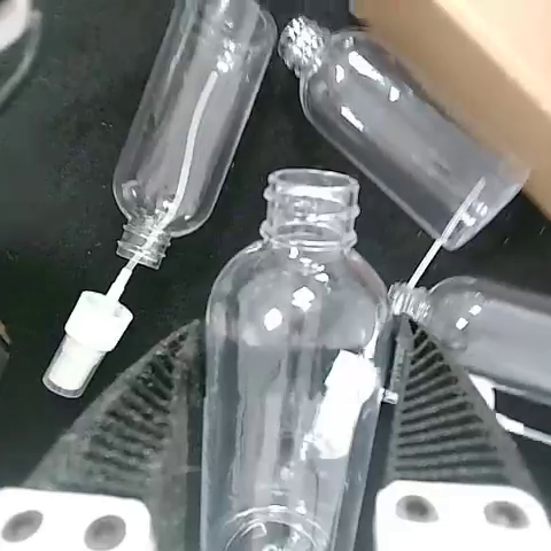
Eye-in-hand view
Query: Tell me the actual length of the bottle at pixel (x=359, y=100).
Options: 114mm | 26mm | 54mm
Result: 114mm
